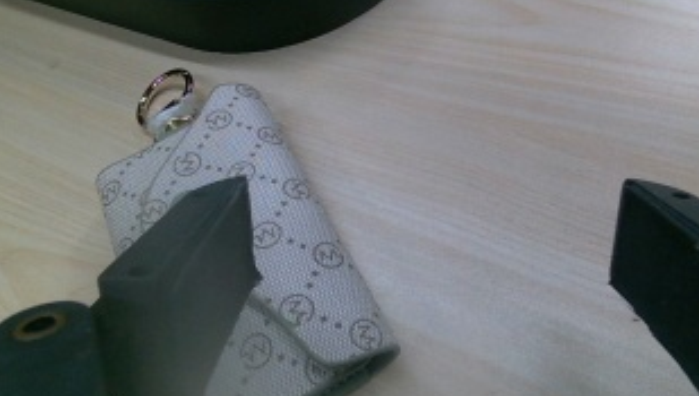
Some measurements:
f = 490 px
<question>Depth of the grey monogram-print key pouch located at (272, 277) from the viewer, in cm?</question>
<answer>The grey monogram-print key pouch located at (272, 277) sits about 13.0 centimeters away.</answer>
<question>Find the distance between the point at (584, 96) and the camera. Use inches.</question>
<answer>About 6.6 inches.</answer>
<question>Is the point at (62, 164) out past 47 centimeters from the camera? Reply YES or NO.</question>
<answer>NO</answer>
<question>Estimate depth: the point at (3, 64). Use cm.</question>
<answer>Somewhere near 24.8 centimeters.</answer>
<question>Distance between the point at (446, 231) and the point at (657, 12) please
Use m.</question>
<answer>~0.123 meters</answer>
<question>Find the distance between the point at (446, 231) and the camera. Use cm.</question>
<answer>Around 15.5 centimeters.</answer>
